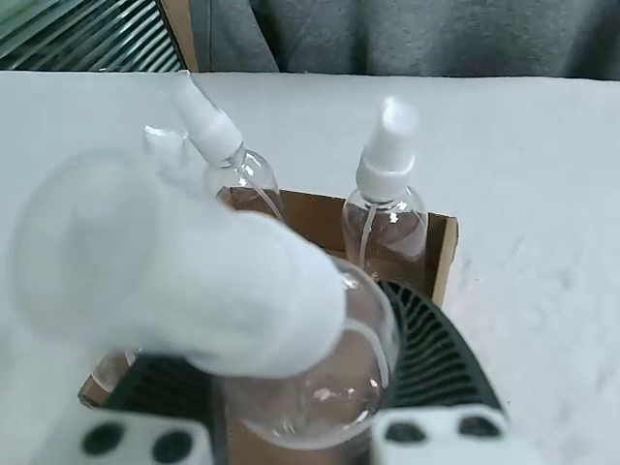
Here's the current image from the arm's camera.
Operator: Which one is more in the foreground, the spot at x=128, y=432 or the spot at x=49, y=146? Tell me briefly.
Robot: Should be the spot at x=128, y=432.
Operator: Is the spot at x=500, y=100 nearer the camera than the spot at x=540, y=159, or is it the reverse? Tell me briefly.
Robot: It's the spot at x=540, y=159.
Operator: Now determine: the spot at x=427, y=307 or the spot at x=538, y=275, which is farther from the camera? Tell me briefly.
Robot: Looks like the spot at x=538, y=275.
